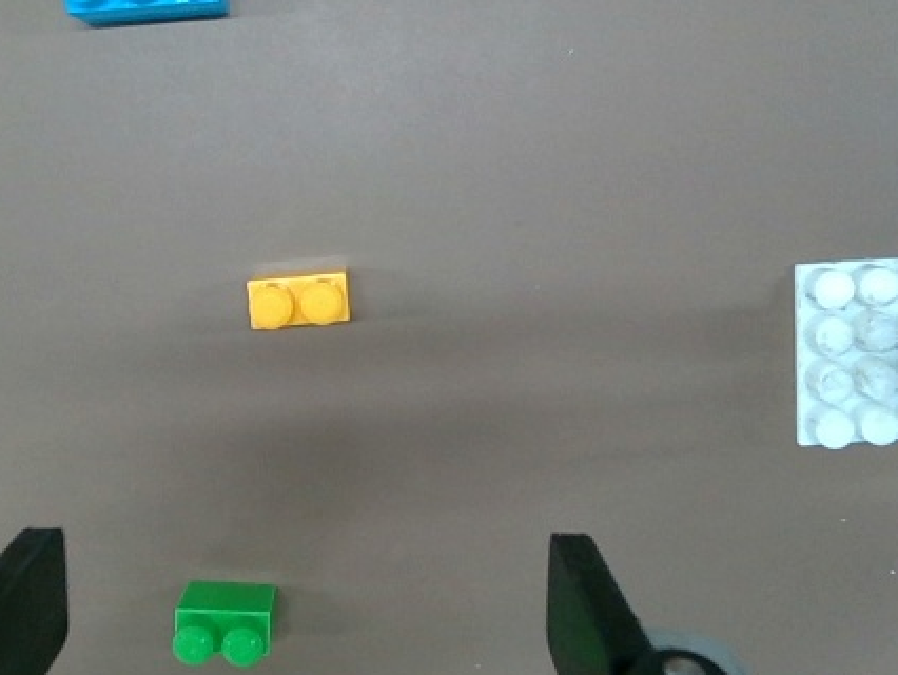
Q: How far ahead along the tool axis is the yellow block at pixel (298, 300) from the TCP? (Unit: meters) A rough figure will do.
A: 0.35 m
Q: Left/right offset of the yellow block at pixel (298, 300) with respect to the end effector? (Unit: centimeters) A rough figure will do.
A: left: 3 cm
